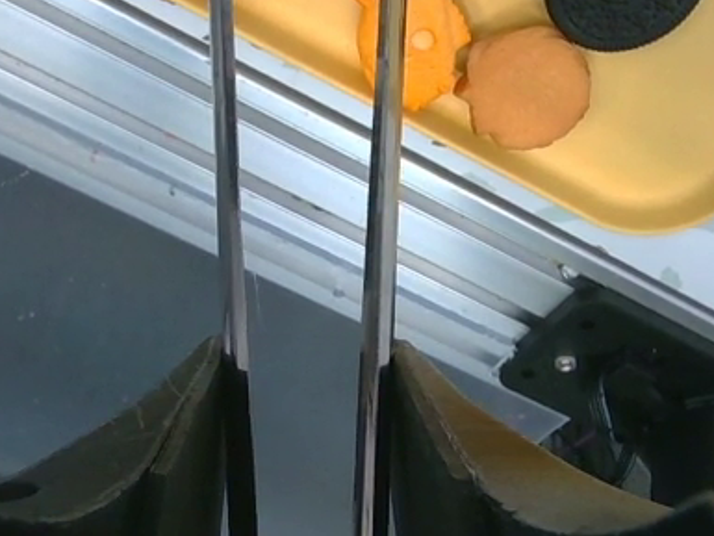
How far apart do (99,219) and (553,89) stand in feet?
0.649

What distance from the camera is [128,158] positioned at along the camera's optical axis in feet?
0.965

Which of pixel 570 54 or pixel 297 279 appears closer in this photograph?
pixel 570 54

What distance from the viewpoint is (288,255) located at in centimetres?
31.9

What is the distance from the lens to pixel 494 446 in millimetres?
91

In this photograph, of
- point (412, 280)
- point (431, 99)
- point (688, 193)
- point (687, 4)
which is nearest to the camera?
point (687, 4)

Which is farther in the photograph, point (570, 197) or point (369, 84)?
point (570, 197)

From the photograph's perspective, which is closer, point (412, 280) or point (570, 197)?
point (570, 197)

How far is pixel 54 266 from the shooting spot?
340 millimetres

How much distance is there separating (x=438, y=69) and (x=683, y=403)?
19.6cm

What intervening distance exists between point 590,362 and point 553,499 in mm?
274

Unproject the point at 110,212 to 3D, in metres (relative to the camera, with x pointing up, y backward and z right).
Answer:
(0.024, -0.314, -0.108)

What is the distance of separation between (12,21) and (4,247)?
0.119 metres

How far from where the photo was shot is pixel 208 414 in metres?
0.110

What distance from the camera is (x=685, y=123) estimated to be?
0.255 metres

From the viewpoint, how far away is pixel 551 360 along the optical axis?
1.090 ft

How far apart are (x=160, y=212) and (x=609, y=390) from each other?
21.8 cm

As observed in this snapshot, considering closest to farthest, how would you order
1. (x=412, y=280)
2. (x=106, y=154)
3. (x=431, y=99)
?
(x=431, y=99)
(x=106, y=154)
(x=412, y=280)

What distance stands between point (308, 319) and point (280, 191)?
72 mm

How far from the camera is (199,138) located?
11.22 inches

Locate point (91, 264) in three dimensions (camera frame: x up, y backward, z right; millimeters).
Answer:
(2, -336, -125)

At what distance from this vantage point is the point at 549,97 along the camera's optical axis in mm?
238

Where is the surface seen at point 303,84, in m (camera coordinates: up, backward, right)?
(0.067, -0.266, -0.020)
